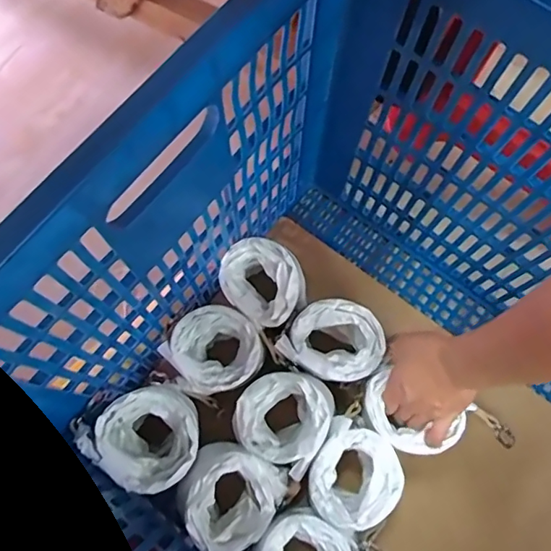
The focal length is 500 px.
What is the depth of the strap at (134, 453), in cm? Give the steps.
Endpoints: (73, 439), (198, 439)
True size ≈ 12.8 cm
Size in the image = 198 - 73 = 125 px
Depth = focal length · true size / size in the image = 500 · 12.8 / 125 = 51.2 cm
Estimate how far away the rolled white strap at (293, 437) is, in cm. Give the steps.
Endpoints: (310, 375), (258, 456)
True size ≈ 10.5 cm
Size in the image = √((310 - 258)² + (456 - 375)²) = 96 px
Depth = focal length · true size / size in the image = 500 · 10.5 / 96 = 54.7 cm
